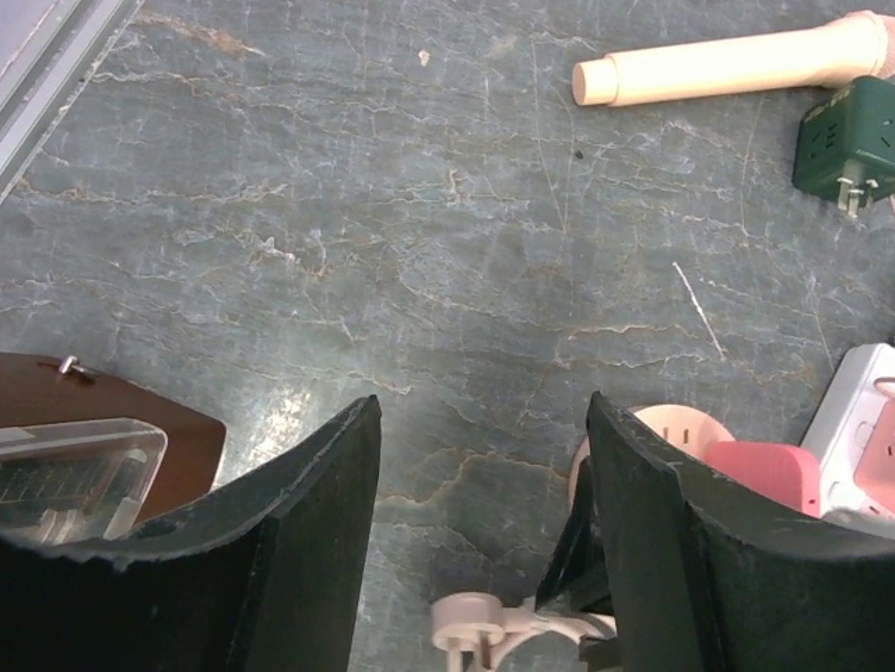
> Which of these two is closer to the gripper's fingertips: the beige cylinder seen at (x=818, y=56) or the white adapter seen at (x=835, y=437)?
The white adapter
> if the gripper shifts left, is it moving toward the green cube adapter seen at (x=860, y=161)? Write 1 for yes and 0 for no.
0
> Up or down: where is the green cube adapter seen at (x=860, y=161) in the image relative to the white adapter seen at (x=835, y=437)?
Up
